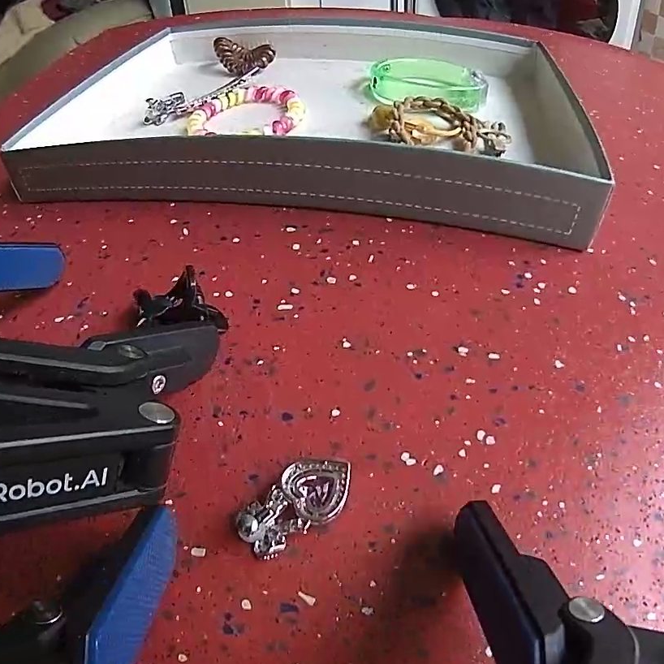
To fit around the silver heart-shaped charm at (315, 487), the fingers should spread 1.7 cm.
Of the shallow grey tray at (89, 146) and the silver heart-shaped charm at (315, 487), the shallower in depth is the silver heart-shaped charm.
